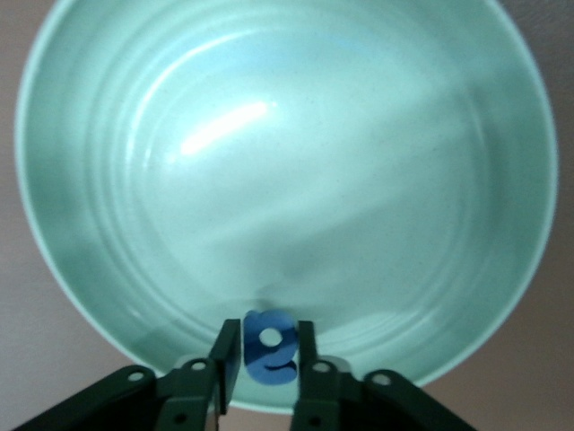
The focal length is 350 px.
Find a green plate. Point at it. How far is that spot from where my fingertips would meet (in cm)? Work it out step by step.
Where the fingertips would meet: pixel (267, 350), depth ~ 16.4 cm
Green plate: pixel (81, 296), depth ~ 15.7 cm
Forward = object depth - fingertip depth = 15.7 - 16.4 = -0.7 cm
Right of the fingertips ~ -8.5 cm
Down from the fingertips ~ -2.7 cm
Straight-line distance = sqrt(forward**2 + right**2 + down**2) = sqrt((-0.7)**2 + (-8.5)**2 + (-2.7)**2) = 8.9 cm
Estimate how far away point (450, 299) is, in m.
0.151
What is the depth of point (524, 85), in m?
0.104
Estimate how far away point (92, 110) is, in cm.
14.0
